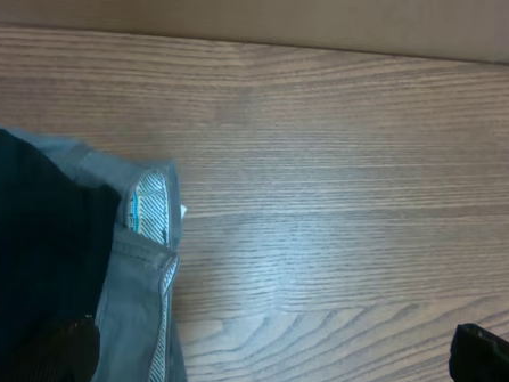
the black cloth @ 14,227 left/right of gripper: Left.
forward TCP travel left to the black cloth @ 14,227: 3.4 inches.
